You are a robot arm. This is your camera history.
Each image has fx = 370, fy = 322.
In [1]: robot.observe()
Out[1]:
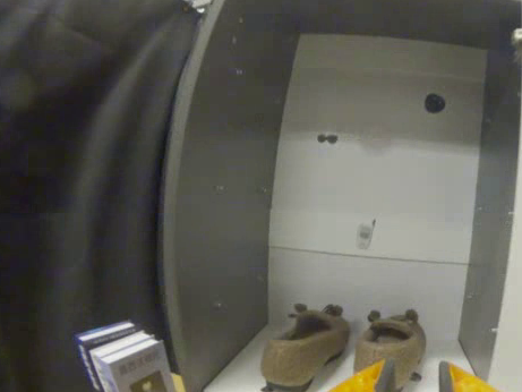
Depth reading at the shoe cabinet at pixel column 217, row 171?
about 464 mm
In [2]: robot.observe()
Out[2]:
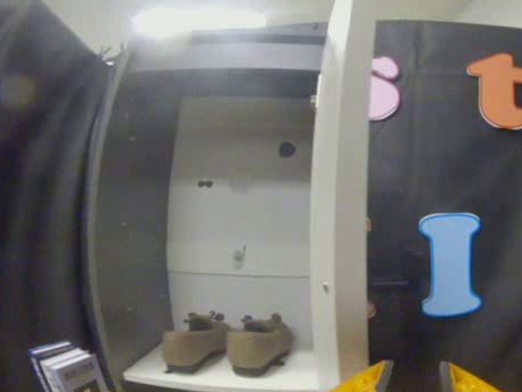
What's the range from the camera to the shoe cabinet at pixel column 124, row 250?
about 638 mm
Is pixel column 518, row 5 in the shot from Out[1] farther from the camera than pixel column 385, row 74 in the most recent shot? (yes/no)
no
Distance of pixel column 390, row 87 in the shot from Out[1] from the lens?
about 616 mm
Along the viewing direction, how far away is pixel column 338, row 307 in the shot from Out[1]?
about 601 mm
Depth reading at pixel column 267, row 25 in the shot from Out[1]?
about 532 mm
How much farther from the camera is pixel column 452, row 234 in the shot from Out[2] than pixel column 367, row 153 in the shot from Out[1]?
186 mm
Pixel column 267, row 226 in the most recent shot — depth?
about 812 mm
